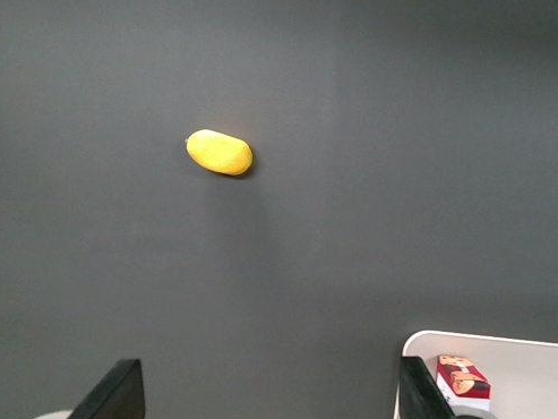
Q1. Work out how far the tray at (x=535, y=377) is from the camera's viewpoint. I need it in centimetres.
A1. 57.8 centimetres, roughly.

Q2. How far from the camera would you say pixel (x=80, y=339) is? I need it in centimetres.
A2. Looks like 61.7 centimetres.

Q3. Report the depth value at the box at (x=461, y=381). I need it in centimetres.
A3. Close to 51.3 centimetres.

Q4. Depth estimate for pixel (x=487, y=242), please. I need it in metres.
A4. That's 0.565 metres.

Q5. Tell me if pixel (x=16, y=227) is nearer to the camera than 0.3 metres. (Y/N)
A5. N.

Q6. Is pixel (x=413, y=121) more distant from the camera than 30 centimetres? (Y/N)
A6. Y.

